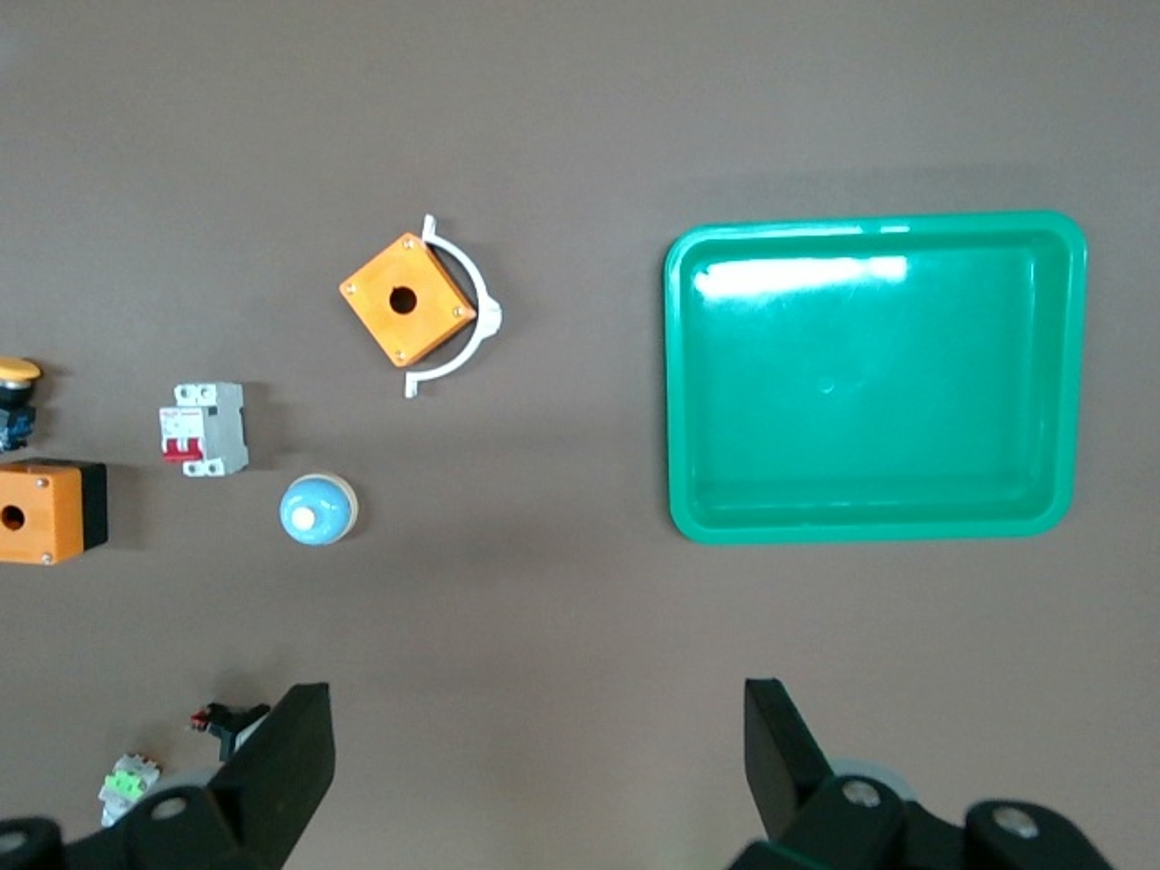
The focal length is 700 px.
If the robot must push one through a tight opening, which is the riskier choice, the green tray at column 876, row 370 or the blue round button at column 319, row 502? the green tray
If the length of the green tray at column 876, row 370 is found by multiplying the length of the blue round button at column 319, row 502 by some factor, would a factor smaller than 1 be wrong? yes
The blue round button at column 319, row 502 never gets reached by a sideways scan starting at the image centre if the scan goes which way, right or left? right
